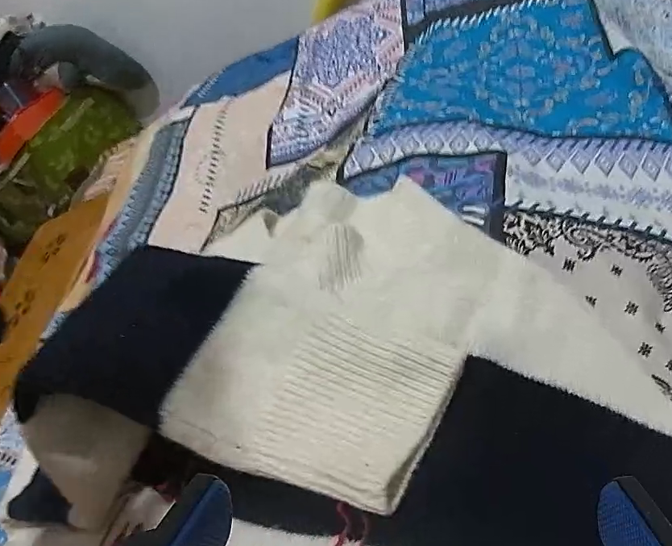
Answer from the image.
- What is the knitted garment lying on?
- It is lying on a patchwork-patterned cover that looks like bedding.
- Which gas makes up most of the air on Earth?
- Nitrogen
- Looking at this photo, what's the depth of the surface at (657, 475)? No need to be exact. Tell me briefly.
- Around 0.17 meters.
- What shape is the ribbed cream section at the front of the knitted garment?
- The ribbed cream section is roughly rectangular.
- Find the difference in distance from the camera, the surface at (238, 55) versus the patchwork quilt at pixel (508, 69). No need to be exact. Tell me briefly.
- Roughly 1.10 meters.
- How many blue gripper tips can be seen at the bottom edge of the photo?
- Two gripper tips
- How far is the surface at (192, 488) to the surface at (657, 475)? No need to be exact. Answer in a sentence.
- The distance is about 0.19 meters.
